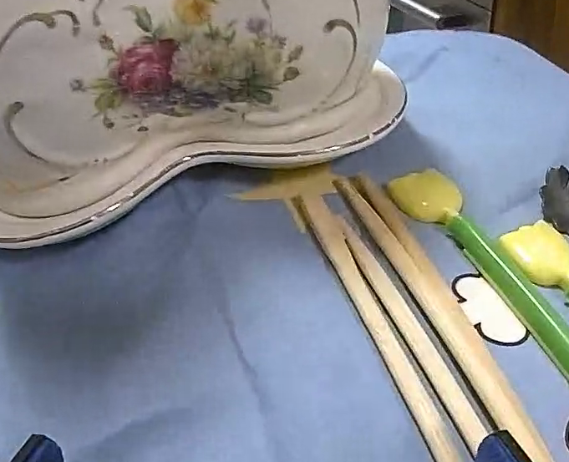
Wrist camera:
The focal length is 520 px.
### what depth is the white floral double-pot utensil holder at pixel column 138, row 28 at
approx. 13.3 cm

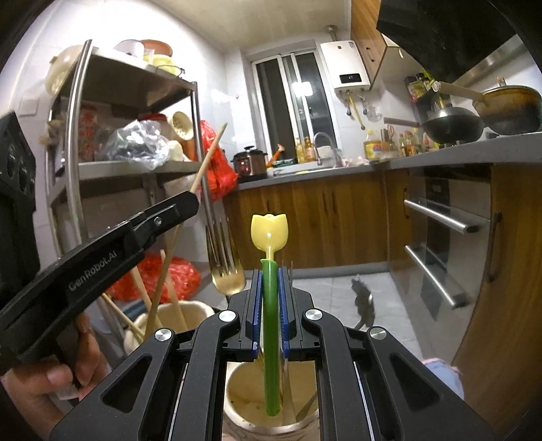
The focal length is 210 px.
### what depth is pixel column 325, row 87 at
approx. 174.3 cm

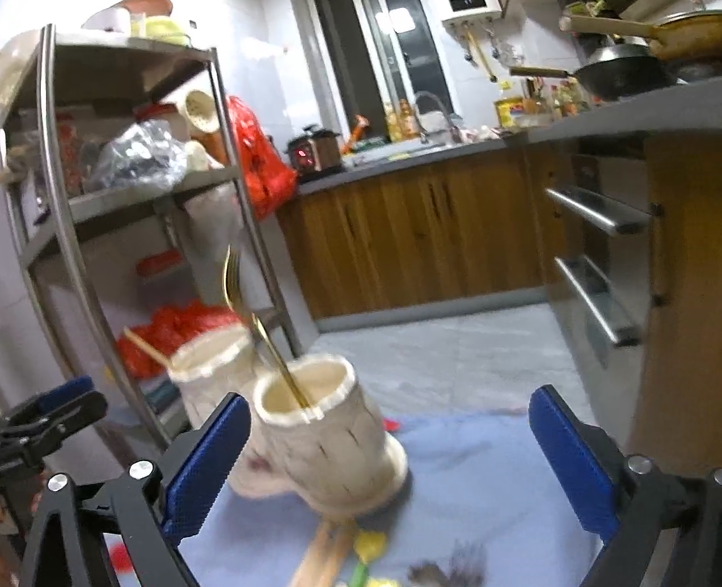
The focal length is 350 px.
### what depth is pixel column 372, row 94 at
approx. 192.8 cm

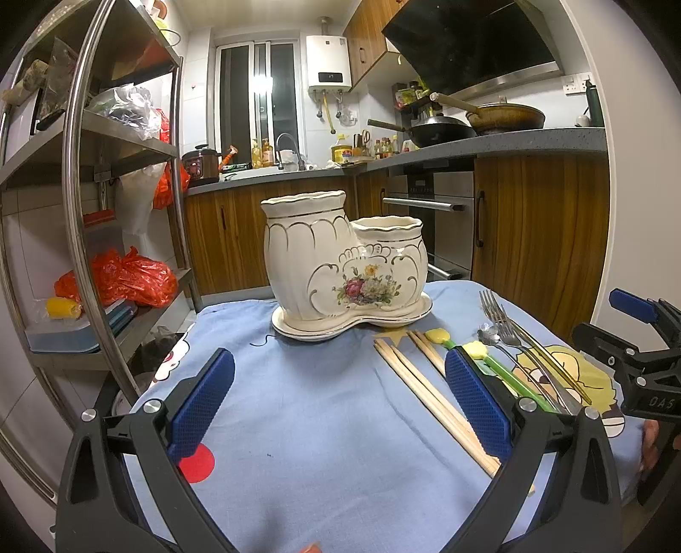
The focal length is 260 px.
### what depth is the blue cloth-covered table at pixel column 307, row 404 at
approx. 18.4 cm

